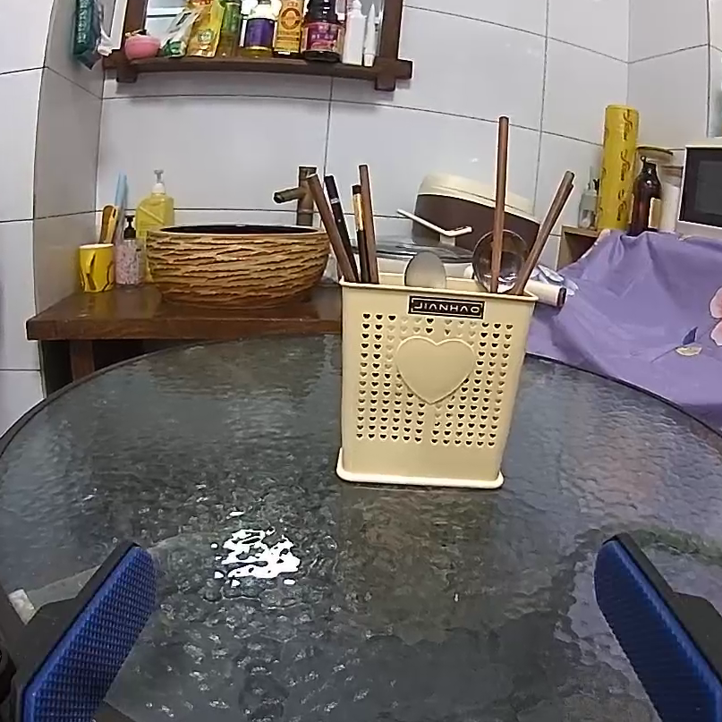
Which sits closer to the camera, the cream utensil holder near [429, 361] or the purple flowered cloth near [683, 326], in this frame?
cream utensil holder

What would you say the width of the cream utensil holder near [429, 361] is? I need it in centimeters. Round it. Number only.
13

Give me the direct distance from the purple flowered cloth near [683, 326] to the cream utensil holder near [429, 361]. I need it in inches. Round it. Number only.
32

